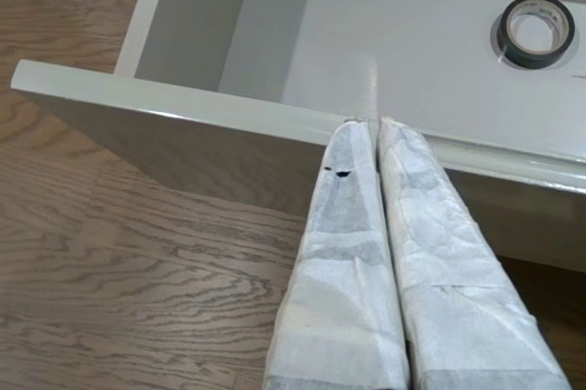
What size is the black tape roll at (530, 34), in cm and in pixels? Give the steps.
Physical size ≈ 7.0 cm
Edges: (507, 58), (562, 3)
Apparent size = √((562 - 507)² + (58 - 3)²) = 78 px
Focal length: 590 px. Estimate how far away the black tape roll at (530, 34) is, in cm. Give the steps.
Distance = focal length × physical size / apparent size = 590 × 7.0 / 78 = 52.9 cm
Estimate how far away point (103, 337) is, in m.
0.882
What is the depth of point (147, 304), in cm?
88.8
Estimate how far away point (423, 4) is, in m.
0.550
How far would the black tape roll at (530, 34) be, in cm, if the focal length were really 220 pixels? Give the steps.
Distance = focal length × physical size / apparent size = 220 × 7.0 / 78 = 19.7 cm
